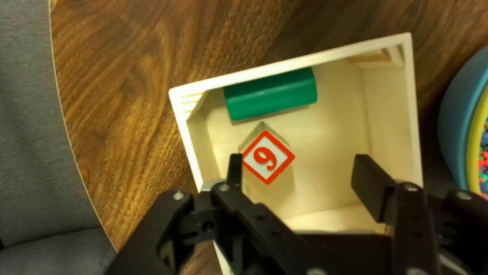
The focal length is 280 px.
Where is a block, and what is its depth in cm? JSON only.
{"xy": [268, 157], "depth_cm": 19.5}
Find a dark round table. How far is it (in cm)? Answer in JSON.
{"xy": [125, 76], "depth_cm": 21.0}
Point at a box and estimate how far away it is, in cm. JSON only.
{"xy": [413, 114], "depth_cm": 16.0}
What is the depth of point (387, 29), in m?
0.204
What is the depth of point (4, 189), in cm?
89.1
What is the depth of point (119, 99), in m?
0.214
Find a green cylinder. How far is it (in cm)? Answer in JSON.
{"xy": [271, 94], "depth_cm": 18.4}
